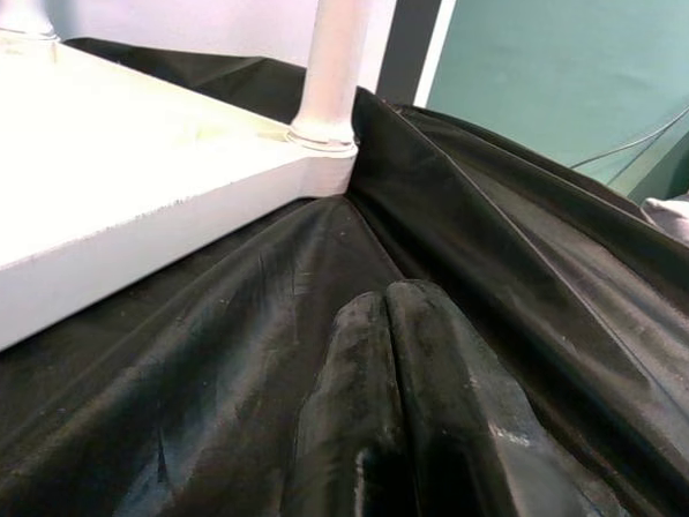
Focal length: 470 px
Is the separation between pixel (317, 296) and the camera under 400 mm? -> yes
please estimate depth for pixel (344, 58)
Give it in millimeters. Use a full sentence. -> The camera sees pixel (344, 58) at a depth of 295 mm.
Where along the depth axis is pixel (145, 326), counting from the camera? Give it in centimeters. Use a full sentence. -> The camera sees pixel (145, 326) at a depth of 16.2 cm.
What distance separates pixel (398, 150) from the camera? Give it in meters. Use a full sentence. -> The distance from the camera to pixel (398, 150) is 0.305 m.
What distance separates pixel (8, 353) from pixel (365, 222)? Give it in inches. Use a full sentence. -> The distance from pixel (8, 353) to pixel (365, 222) is 7.2 in.
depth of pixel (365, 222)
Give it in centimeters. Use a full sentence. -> Pixel (365, 222) sits 28.2 cm from the camera.
